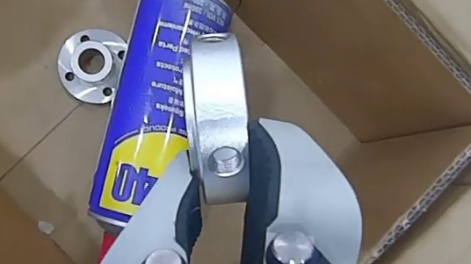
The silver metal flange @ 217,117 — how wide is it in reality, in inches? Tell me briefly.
In reality, the silver metal flange @ 217,117 is 0.6 inches wide.

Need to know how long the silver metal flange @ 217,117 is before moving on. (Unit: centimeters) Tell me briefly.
Measured end to end, the silver metal flange @ 217,117 is approximately 4.7 centimeters.

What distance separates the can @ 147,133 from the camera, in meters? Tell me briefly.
The depth of the can @ 147,133 is 0.256 meters.

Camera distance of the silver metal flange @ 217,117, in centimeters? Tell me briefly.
Measured from the camera, the silver metal flange @ 217,117 is 11.5 centimeters away.

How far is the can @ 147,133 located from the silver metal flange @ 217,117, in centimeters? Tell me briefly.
The estimated distance from the silver metal flange @ 217,117 to the can @ 147,133 is 15.1 centimeters.

